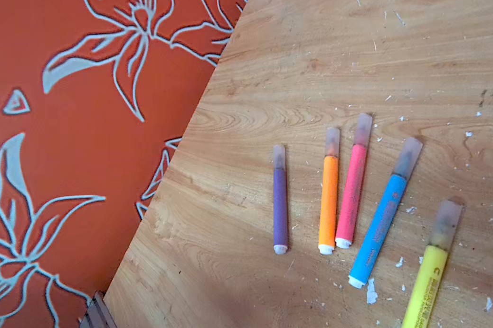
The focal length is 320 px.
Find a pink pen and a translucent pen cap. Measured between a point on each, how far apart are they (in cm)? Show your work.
Pink pen: pixel (363, 130), depth ≈ 33.3 cm
Translucent pen cap: pixel (411, 150), depth ≈ 28.7 cm
Offset across the image ≈ 3.7 cm
Depth offset = 33.3 − 28.7 = 4.6 cm
Total distance = √(offset across the image² + depth offset²) = √(3.7² + 4.6²) = 5.9 cm
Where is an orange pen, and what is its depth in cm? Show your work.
Location: (331, 150)
Edge pixels: (326, 254), (332, 127)
Apparent size = √((332 − 326)² + (254 − 127)²) = 127 px
Physical size ≈ 13.4 cm
Depth = focal length × physical size / apparent size = 320 × 13.4 / 127 = 33.8 cm
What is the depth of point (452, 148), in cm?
27.3
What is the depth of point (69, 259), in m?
0.599
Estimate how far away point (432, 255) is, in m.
0.239
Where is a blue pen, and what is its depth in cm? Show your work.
Location: (363, 267)
Edge pixels: (354, 286), (415, 138)
Apparent size = √((415 − 354)² + (286 − 138)²) = 160 px
Physical size ≈ 13.5 cm
Depth = focal length × physical size / apparent size = 320 × 13.5 / 160 = 27.0 cm
